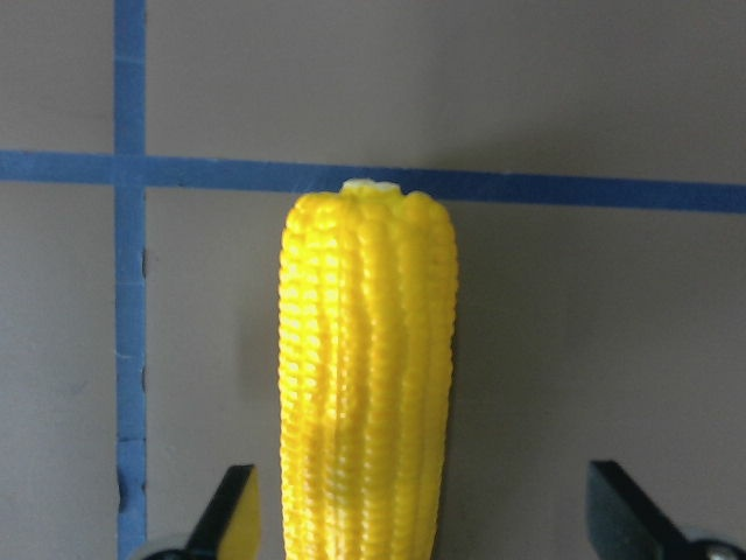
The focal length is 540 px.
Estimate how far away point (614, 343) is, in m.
0.188
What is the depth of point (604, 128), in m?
0.179
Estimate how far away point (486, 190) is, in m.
0.180
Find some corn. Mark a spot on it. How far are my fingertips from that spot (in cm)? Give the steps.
Where the fingertips would meet: at (417, 475), depth: about 16.0 cm
Corn: at (368, 267), depth: about 13.6 cm
Ahead = object depth - fingertip depth = 13.6 - 16.0 = -2.4 cm
Right of the fingertips: about -1.4 cm
Down from the fingertips: about -6.1 cm
Straight-line distance = sqrt(ahead^2 + right^2 + down^2) = sqrt((-2.4)^2 + (-1.4)^2 + (-6.1)^2) = 6.7 cm
